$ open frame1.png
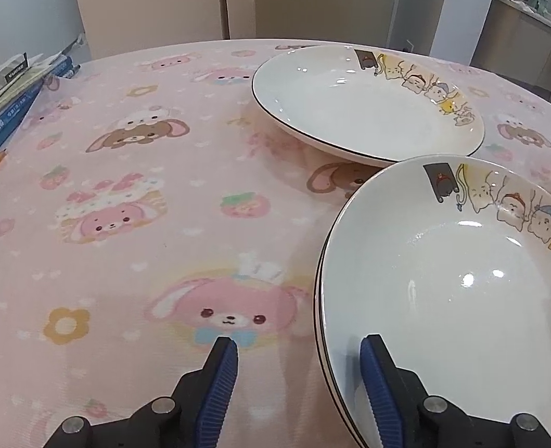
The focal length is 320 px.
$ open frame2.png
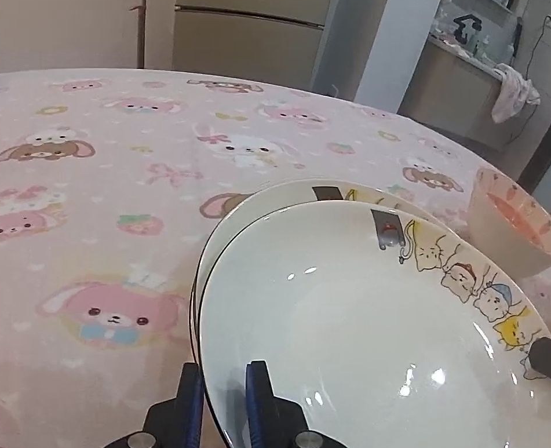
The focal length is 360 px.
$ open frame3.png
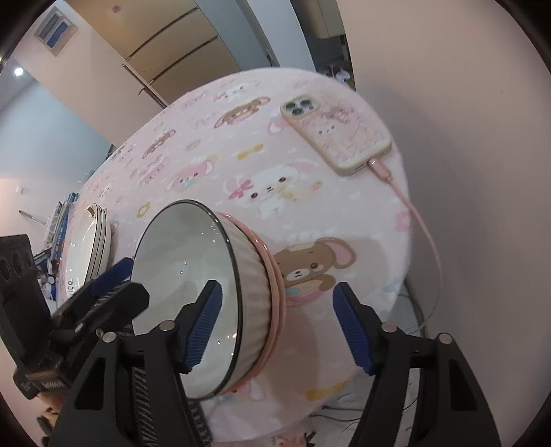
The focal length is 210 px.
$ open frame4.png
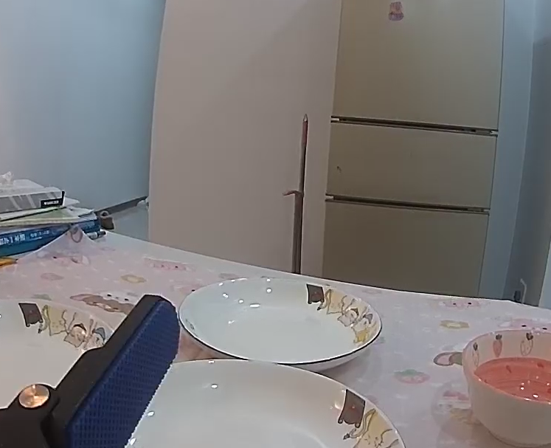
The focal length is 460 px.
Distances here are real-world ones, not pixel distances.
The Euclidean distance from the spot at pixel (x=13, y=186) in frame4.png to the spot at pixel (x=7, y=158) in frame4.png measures 224 cm.
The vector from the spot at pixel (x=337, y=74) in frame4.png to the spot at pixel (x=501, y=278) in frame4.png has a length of 118 cm.
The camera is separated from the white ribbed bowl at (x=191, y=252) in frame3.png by 15 cm.
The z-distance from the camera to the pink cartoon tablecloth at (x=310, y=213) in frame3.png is 19 cm.
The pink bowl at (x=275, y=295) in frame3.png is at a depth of 11 cm.
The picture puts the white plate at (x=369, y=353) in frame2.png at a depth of 18 cm.
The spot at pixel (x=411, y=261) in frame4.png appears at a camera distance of 139 cm.
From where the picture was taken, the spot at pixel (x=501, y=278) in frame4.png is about 182 cm away.
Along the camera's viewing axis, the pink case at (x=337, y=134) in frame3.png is 20 cm out.
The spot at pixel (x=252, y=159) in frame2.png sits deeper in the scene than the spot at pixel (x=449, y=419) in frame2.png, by 16 cm.
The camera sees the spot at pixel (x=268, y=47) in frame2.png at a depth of 118 cm.
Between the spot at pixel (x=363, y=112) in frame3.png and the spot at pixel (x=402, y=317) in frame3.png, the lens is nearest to the spot at pixel (x=363, y=112) in frame3.png.
